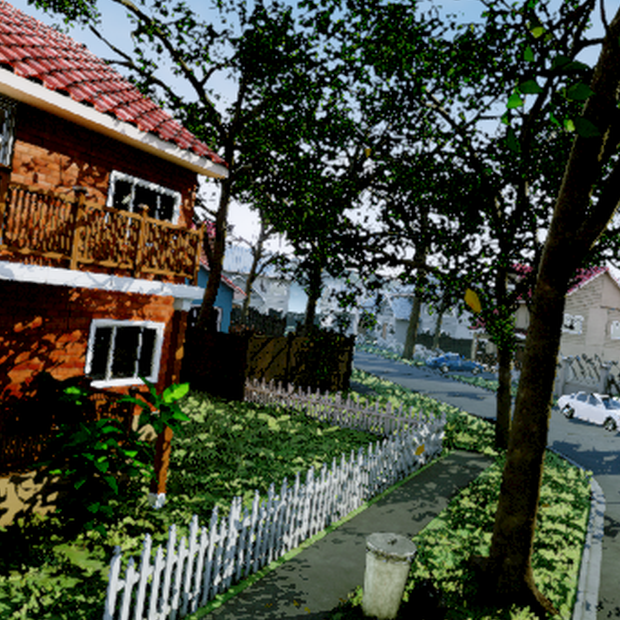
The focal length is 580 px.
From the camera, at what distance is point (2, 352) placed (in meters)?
10.7

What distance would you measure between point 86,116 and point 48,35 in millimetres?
5150

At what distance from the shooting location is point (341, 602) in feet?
25.1

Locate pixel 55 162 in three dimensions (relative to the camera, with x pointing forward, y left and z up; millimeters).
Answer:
(11130, 4499, 2658)

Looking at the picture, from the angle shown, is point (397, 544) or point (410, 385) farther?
point (410, 385)

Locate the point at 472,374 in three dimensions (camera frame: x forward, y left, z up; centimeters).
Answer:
(4376, -1275, -503)

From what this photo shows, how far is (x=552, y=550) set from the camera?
32.6 ft

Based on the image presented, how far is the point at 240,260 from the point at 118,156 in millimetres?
60209

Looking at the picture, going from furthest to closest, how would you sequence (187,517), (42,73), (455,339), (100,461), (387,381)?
1. (455,339)
2. (387,381)
3. (42,73)
4. (187,517)
5. (100,461)

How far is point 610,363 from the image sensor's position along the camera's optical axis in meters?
39.9

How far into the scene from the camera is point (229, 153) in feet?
73.5

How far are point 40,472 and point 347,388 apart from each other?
759 inches

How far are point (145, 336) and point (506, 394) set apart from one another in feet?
37.1

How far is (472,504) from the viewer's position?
39.4 ft

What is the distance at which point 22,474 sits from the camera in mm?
9002

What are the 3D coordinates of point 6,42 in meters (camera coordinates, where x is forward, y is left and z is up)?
(10.87, 5.19, 4.66)

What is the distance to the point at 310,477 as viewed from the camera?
947cm

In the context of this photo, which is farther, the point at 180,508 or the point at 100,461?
the point at 180,508

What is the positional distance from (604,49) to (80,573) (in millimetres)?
9529

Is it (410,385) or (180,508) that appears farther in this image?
(410,385)

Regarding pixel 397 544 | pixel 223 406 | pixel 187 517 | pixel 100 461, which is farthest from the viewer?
pixel 223 406

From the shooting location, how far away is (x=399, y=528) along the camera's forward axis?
10461 millimetres

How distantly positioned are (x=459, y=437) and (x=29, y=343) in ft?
42.9
